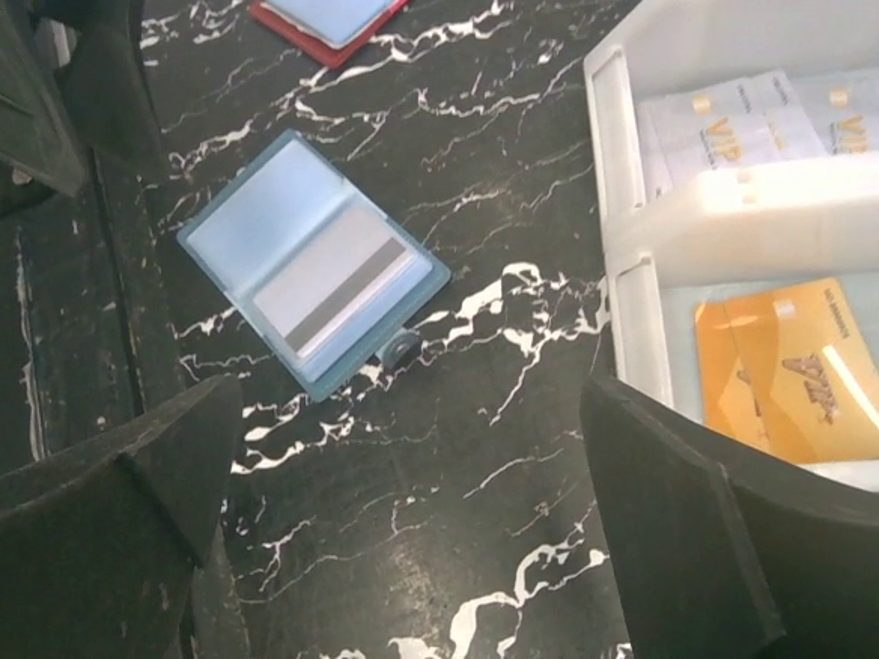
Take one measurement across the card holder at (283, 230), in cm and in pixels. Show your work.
Physical size: about 10.3 cm
Edge pixels: (253, 328), (380, 209)
Size in the image = sqrt((380 - 253)^2 + (328 - 209)^2) = 174 px
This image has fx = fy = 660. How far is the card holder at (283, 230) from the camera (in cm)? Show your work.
Distance = focal length * physical size / size in the image = 660 * 10.3 / 174 = 39.1 cm
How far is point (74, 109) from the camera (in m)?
0.360
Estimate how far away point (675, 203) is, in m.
0.284
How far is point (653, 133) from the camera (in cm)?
36.4
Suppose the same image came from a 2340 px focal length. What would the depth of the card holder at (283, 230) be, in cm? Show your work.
Distance = focal length * physical size / size in the image = 2340 * 10.3 / 174 = 138.5 cm
